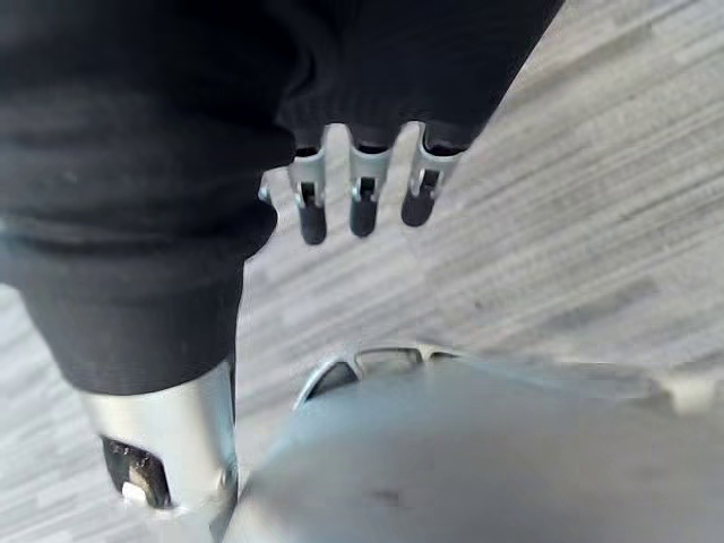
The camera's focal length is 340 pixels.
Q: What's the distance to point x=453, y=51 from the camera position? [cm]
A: 6.8 cm
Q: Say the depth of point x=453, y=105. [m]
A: 0.082 m
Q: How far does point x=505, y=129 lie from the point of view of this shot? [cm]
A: 56.7 cm
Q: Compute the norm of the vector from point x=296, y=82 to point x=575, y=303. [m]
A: 0.550 m
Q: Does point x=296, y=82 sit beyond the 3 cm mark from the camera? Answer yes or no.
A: Yes
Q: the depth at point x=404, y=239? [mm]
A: 588 mm
